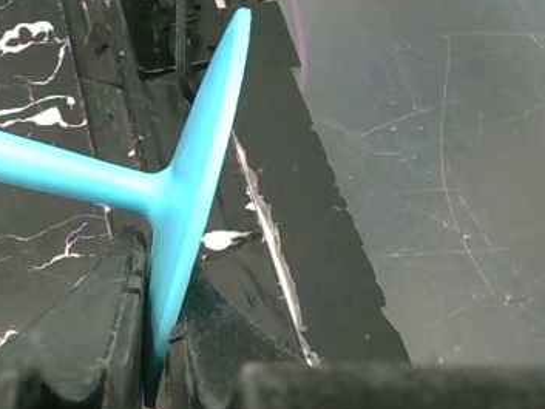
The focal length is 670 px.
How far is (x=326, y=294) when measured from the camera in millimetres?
407

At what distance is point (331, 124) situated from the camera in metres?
0.465

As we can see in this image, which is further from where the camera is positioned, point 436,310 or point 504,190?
point 504,190

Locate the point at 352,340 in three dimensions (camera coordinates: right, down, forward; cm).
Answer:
(4.4, 7.7, 39.8)

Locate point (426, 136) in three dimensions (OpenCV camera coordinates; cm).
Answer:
(10.2, -4.7, 47.1)

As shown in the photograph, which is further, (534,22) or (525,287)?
(534,22)

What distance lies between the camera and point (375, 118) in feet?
1.549

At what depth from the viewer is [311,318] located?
39.9 cm

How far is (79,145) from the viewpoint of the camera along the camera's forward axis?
43.3cm

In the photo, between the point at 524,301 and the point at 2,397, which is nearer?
the point at 2,397

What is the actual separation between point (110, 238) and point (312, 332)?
133mm

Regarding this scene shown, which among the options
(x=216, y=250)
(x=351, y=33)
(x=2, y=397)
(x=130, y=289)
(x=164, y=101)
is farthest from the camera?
(x=351, y=33)

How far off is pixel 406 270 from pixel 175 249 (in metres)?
0.336

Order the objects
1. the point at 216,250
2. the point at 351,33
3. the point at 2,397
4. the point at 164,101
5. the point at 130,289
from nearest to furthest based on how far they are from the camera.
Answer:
the point at 2,397 → the point at 130,289 → the point at 216,250 → the point at 164,101 → the point at 351,33

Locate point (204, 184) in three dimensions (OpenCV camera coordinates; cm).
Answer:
(-1.1, -0.3, 10.2)

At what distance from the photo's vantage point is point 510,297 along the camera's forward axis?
42.7 cm

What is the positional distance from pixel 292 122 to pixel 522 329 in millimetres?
187

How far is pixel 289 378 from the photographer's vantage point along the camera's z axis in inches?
1.36

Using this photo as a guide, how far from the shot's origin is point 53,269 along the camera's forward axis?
1.293 ft

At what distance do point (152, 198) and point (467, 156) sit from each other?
0.376 metres

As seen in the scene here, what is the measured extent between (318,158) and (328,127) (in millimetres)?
27

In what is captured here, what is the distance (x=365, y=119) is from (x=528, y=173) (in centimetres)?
11.0

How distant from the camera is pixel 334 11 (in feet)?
1.681
